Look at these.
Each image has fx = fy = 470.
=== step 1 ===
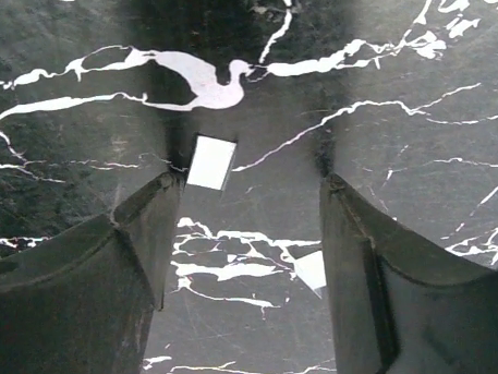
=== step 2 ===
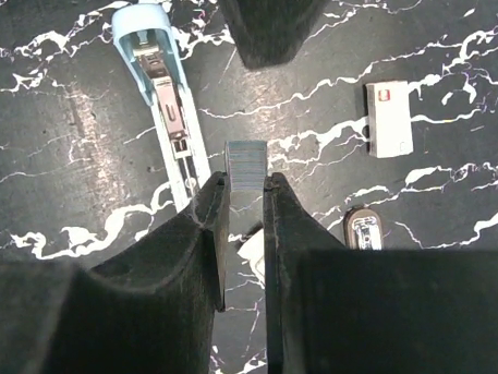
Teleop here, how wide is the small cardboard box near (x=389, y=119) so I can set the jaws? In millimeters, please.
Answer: Roughly 31 millimeters.
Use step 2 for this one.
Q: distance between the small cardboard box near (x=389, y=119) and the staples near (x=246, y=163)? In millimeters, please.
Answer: Roughly 224 millimeters.
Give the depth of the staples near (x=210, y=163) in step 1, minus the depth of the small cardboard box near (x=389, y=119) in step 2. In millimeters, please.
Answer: -198 millimeters.
